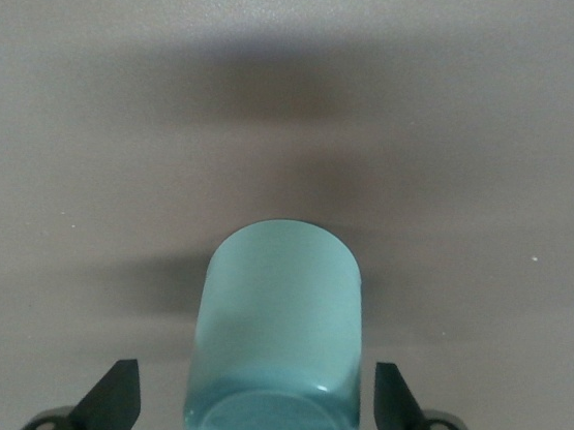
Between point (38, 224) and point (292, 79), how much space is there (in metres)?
0.14

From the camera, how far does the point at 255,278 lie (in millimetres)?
148

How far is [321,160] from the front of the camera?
0.17m

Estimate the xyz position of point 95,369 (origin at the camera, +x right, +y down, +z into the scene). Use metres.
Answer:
(-0.108, 0.088, 0.223)

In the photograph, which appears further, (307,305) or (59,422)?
(307,305)

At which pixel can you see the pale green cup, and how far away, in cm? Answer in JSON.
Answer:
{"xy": [276, 329], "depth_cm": 12.7}

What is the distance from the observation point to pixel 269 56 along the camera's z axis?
6.10 inches

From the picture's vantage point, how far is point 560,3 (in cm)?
14.5

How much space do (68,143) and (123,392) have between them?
105mm

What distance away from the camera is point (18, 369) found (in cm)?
22.4

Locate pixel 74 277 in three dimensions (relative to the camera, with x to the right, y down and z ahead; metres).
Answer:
(-0.106, 0.031, 0.198)

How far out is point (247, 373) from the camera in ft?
0.38

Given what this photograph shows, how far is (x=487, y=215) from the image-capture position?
179 millimetres

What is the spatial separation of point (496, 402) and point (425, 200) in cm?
13.8

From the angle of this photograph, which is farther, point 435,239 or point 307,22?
point 435,239

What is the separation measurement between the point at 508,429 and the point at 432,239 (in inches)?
5.65

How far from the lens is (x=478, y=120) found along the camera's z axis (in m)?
0.16

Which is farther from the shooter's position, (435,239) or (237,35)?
(435,239)
